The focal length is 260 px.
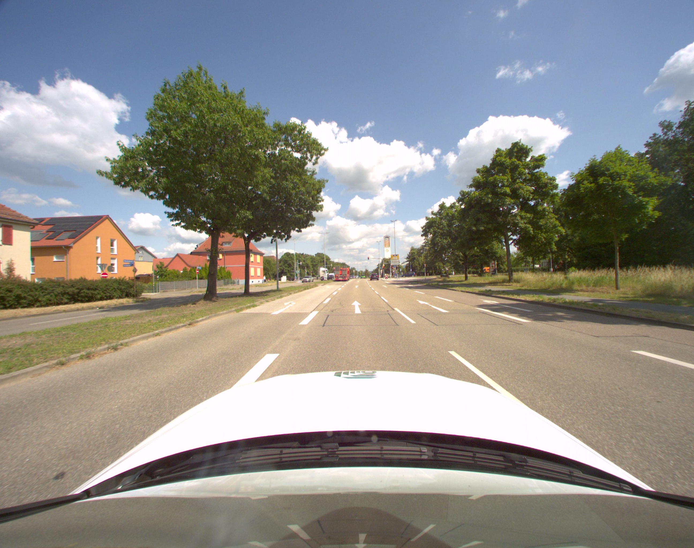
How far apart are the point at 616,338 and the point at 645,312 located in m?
5.01

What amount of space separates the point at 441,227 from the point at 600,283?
18049mm

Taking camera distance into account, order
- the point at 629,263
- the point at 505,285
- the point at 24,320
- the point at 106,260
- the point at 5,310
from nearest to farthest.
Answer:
the point at 24,320 → the point at 5,310 → the point at 505,285 → the point at 629,263 → the point at 106,260

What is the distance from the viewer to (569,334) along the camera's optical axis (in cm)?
642

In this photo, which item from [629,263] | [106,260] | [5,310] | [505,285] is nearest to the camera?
[5,310]

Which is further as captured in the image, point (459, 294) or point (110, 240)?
point (110, 240)

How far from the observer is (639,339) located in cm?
592

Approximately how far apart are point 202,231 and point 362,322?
35.1ft

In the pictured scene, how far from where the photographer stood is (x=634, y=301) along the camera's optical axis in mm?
11498

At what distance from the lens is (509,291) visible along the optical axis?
17.5m

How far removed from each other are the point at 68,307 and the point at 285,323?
17.3 metres

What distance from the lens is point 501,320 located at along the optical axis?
27.7 ft

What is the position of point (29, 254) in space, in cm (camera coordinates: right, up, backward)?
(-2576, 145, -2077)

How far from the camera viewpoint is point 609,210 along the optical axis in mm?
15080

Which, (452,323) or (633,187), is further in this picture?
(633,187)

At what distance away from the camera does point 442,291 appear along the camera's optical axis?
862 inches

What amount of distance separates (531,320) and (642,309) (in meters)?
4.94

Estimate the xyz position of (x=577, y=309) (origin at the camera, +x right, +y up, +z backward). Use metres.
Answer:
(8.97, -1.46, -10.30)

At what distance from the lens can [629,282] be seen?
16.1 meters

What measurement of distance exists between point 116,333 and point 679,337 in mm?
13649

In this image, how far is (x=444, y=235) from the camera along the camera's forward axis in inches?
1361

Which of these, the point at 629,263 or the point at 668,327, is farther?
the point at 629,263

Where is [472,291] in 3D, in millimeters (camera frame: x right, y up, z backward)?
(9189, -1442, -19791)
